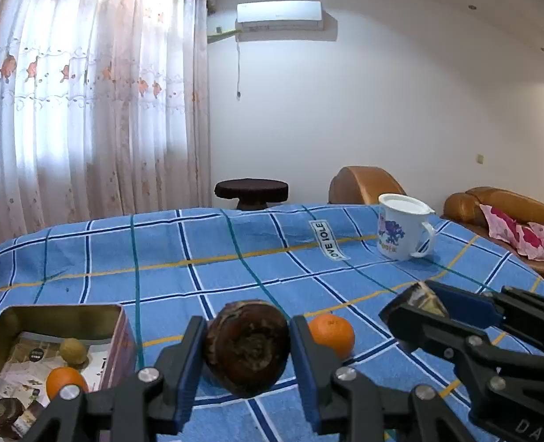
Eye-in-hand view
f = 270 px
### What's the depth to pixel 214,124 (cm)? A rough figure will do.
251 centimetres

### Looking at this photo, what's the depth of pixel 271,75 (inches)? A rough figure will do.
92 inches

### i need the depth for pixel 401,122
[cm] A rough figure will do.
230 centimetres

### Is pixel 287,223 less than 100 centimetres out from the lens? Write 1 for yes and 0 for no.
1

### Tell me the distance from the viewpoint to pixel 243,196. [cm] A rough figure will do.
212 centimetres

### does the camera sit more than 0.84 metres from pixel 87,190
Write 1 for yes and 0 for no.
1

